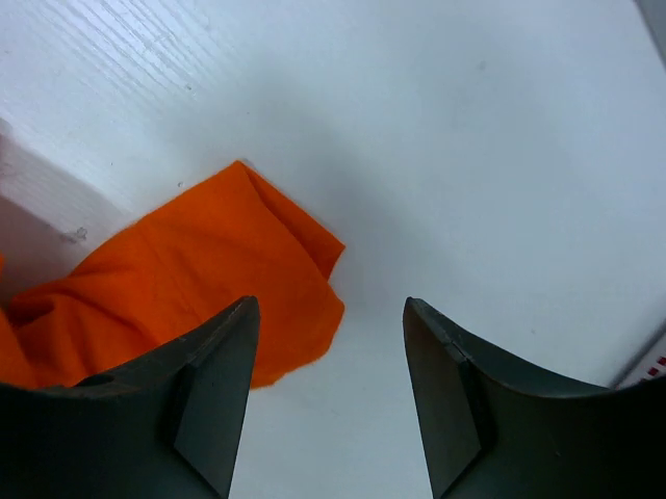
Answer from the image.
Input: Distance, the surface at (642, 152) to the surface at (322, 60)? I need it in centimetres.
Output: approximately 21.6 centimetres
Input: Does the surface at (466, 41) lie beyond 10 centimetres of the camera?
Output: yes
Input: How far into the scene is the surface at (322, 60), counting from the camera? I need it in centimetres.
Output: approximately 19.4 centimetres
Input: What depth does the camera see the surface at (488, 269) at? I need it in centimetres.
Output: approximately 25.7 centimetres
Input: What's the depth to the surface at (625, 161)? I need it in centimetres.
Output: approximately 25.9 centimetres
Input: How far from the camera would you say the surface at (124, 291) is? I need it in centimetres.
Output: approximately 19.4 centimetres
